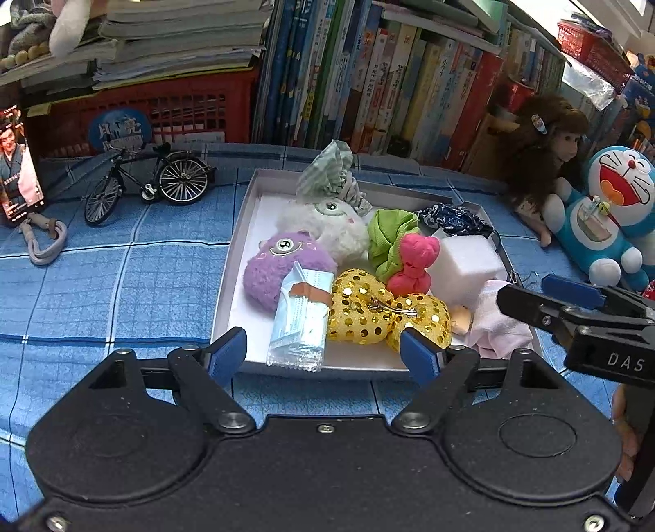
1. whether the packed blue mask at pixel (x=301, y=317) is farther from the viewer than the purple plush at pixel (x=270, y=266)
No
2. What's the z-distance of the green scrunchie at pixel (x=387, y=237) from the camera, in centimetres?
About 27.9 cm
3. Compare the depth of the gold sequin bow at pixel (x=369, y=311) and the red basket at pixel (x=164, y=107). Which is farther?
The red basket
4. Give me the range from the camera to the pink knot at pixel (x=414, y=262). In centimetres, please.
About 25.4 cm
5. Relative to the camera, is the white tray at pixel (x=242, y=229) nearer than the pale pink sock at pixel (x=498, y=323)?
No
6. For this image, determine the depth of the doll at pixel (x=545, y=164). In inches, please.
About 15.5 in
